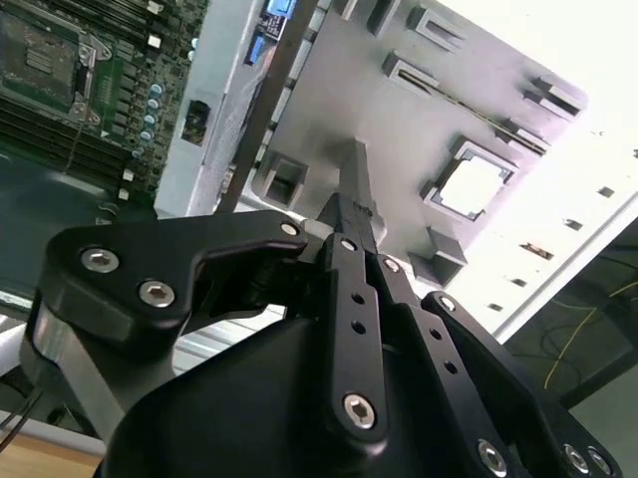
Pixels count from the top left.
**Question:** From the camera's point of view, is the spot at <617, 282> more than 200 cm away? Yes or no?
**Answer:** no

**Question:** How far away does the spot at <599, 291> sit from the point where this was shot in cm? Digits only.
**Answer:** 141.3

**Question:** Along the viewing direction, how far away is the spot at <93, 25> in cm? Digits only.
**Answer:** 28.9

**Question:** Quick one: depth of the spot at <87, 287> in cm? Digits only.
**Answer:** 6.7

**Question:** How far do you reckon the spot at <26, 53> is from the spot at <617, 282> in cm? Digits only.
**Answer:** 171.5

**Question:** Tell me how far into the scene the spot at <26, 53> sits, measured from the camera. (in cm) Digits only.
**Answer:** 30.0

